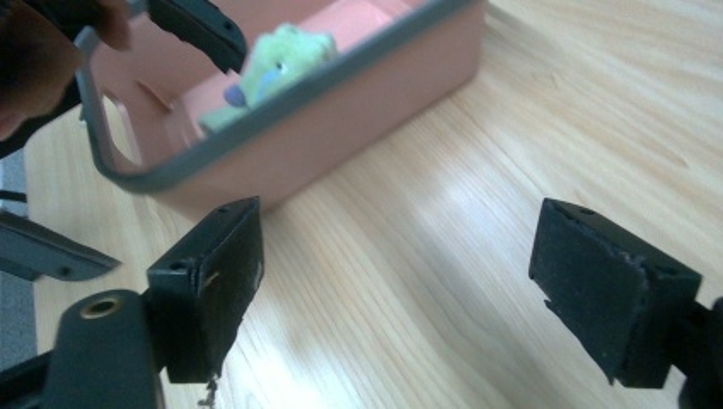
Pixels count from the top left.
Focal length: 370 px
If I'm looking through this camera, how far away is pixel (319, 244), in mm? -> 246mm
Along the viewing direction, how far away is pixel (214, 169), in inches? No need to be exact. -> 8in
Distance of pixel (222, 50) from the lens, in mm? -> 153mm
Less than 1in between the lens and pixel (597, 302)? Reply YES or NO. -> NO
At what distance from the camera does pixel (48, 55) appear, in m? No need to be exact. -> 0.13m
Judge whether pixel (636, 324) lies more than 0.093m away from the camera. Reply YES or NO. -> NO
